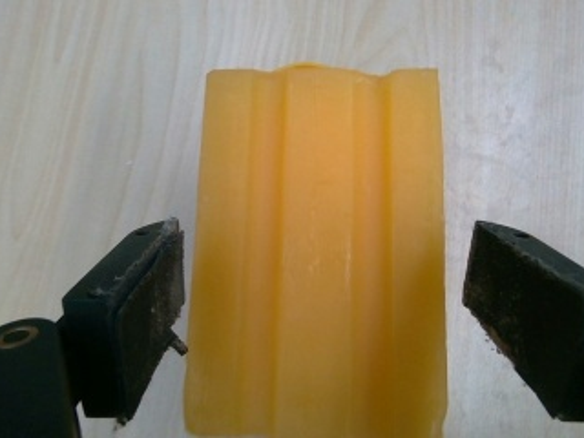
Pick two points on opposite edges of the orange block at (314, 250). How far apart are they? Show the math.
True size ≈ 6.9 cm
Edges: (196, 250), (442, 250)
Size in the image = 442 - 196 = 246 px
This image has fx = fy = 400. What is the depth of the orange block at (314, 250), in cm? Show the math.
Depth = focal length * true size / size in the image = 400 * 6.9 / 246 = 11.2 cm
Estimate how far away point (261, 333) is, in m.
0.109
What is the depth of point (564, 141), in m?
0.197
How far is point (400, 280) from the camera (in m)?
0.108
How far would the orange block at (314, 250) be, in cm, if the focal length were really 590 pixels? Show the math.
Depth = focal length * true size / size in the image = 590 * 6.9 / 246 = 16.5 cm
